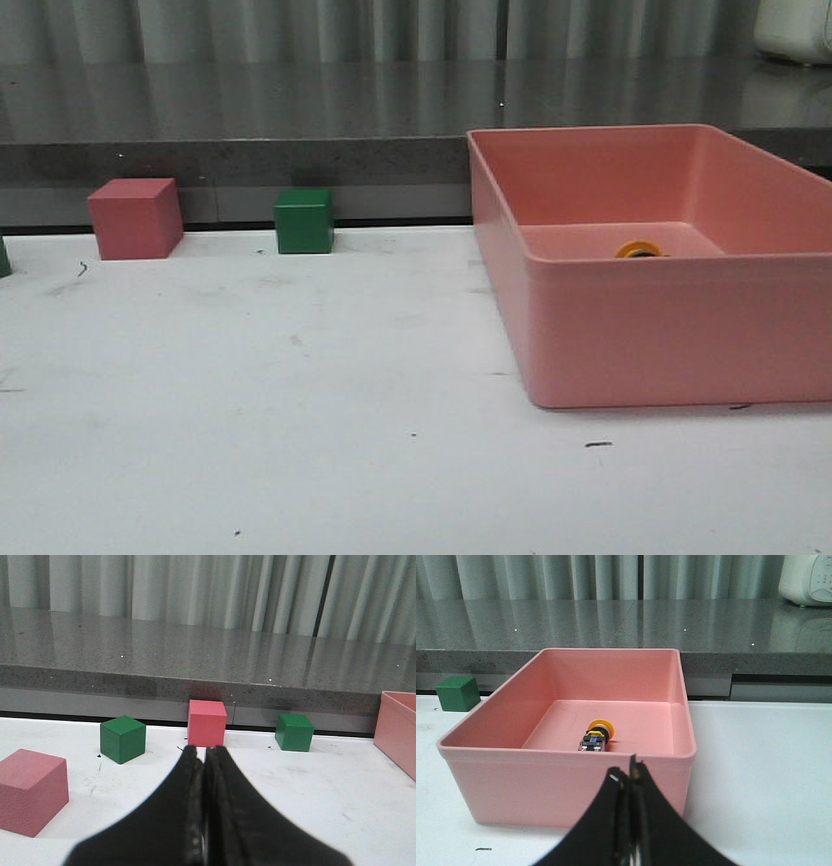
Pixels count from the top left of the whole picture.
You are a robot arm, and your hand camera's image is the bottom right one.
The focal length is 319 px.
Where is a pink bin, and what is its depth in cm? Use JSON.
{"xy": [610, 653], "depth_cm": 55.6}
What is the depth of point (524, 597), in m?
1.194
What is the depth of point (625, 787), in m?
0.095
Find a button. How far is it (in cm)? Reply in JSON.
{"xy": [596, 735], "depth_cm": 42.0}
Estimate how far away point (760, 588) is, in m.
1.090
